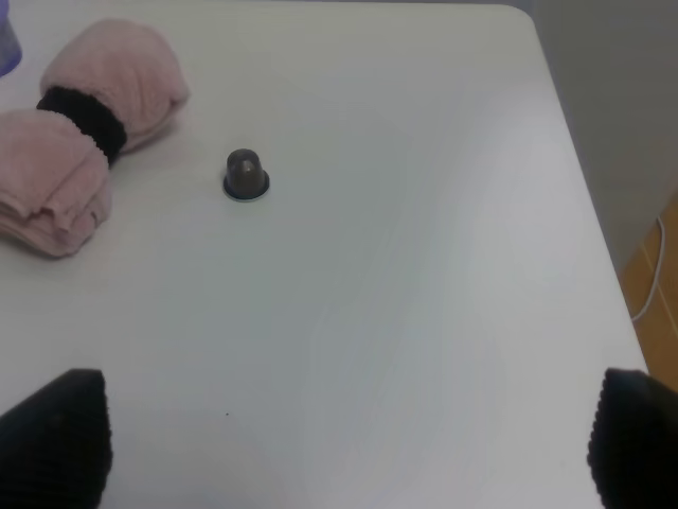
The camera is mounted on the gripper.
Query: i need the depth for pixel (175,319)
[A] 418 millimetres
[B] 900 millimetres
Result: A
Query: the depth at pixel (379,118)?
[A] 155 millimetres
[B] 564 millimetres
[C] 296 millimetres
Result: B
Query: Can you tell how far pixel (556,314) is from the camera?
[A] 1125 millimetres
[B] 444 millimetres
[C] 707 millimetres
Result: B
